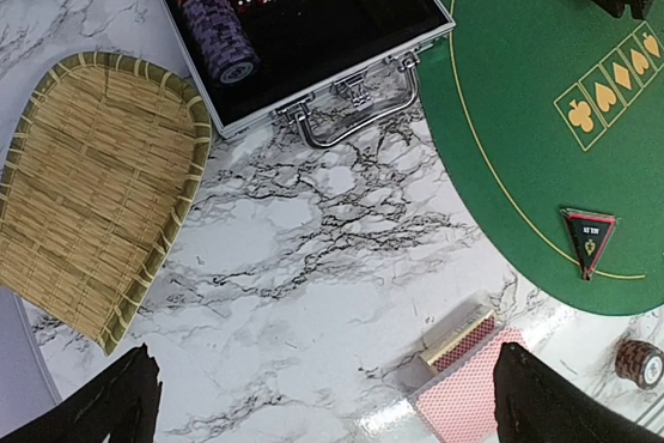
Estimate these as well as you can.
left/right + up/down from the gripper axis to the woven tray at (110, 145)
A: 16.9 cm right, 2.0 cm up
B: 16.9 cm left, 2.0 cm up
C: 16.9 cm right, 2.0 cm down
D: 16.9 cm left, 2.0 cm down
D

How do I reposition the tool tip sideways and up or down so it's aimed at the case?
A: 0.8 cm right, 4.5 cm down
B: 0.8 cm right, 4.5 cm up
B

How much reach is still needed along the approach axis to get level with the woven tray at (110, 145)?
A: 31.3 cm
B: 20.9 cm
B

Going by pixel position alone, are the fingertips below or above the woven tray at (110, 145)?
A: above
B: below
B

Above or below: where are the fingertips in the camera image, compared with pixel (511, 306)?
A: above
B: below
B

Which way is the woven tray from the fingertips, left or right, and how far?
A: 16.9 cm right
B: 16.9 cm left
B

